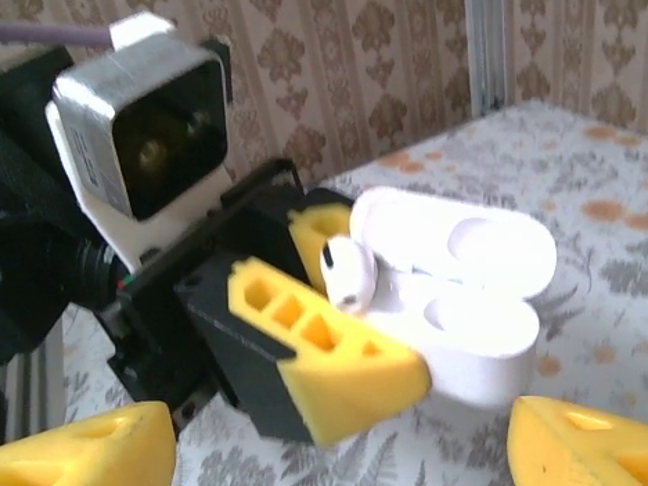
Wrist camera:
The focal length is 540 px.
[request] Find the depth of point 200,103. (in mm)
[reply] Close to 161mm.
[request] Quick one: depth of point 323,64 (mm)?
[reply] Estimated at 740mm.
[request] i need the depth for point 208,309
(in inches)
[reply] Estimated at 6.3in.
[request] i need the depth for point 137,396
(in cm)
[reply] Roughly 18.5cm from the viewpoint.
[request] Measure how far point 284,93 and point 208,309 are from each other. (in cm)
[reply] approx 61.9cm
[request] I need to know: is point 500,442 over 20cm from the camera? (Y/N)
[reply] Y
